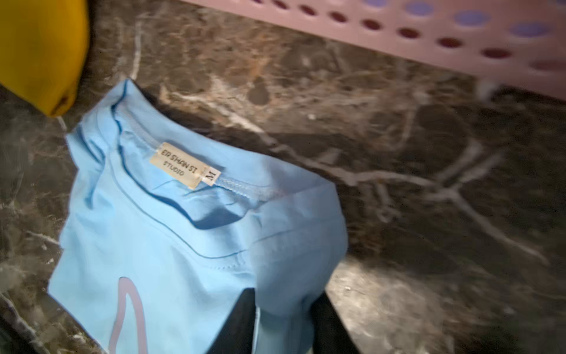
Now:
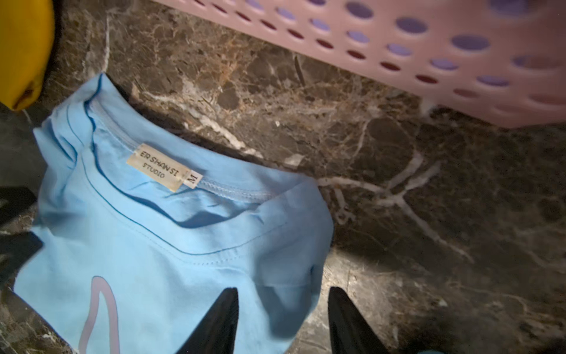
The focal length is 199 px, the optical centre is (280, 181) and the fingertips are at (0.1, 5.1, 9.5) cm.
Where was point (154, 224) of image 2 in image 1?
[176, 224]
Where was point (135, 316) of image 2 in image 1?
[159, 318]
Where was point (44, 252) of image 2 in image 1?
[74, 253]
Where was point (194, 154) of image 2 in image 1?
[213, 150]
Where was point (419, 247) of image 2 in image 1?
[477, 246]
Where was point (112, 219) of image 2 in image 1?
[137, 218]
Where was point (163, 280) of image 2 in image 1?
[183, 282]
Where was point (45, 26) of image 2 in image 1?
[81, 34]
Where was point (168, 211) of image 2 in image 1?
[187, 210]
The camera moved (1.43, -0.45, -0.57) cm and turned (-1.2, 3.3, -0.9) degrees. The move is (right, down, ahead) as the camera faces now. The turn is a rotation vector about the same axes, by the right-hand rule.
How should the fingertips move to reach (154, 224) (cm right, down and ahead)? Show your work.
Match in image 1: (176, 224)
Lens distortion: small
Corrected for the turn = (176, 224) rotated by (1.2, -3.3, 0.9) degrees = (161, 219)
Shift in x = 161 − 154 = 7 px, too small to triangulate
Depth by eye ≈ 13.7 cm
Right of the camera ≈ -8.6 cm
Down from the camera ≈ 2.8 cm
From the fingertips = (right, down, depth) − fingertips = (-8.6, 2.8, 13.7) − (0.1, 5.1, 9.5) = (-8.7, -2.3, 4.2) cm
If I closed now, would that point be between the fingertips? no
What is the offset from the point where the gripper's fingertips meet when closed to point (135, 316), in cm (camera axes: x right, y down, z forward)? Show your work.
Match in image 1: (159, 318)
Lens distortion: small
Corrected for the turn = (159, 318) rotated by (1.2, -3.3, 0.9) degrees = (142, 315)
Shift in x = 142 − 135 = 7 px, too small to triangulate
Depth by eye ≈ 15.8 cm
Right of the camera ≈ -11.6 cm
Down from the camera ≈ 10.0 cm
From the fingertips = (right, down, depth) − fingertips = (-11.6, 10.0, 15.8) − (0.1, 5.1, 9.5) = (-11.7, 4.9, 6.3) cm
If I closed now, would that point be between the fingertips? no
